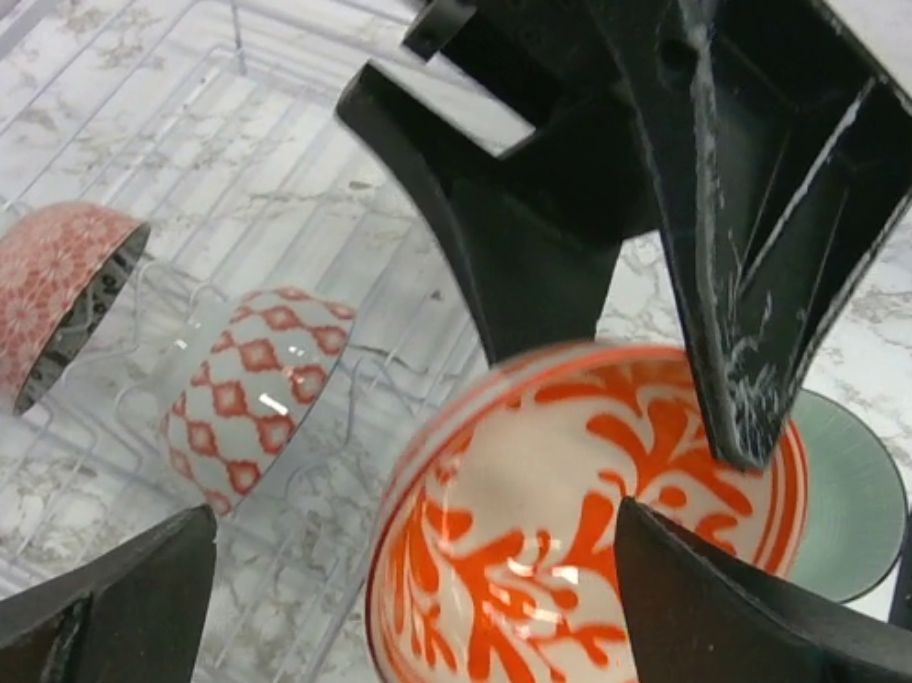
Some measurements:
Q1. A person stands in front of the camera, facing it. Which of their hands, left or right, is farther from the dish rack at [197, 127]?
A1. left

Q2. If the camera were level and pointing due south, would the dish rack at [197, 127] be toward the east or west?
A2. east

